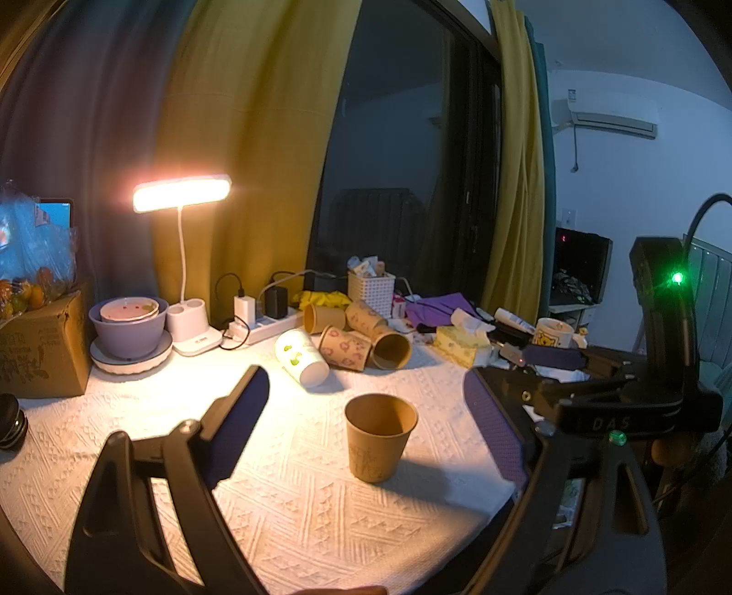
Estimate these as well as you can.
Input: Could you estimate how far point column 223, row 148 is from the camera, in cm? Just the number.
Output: 42.9
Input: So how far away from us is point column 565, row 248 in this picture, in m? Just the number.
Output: 1.638
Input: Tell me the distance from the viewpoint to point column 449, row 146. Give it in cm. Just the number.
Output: 122.4
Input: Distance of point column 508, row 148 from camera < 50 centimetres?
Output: No
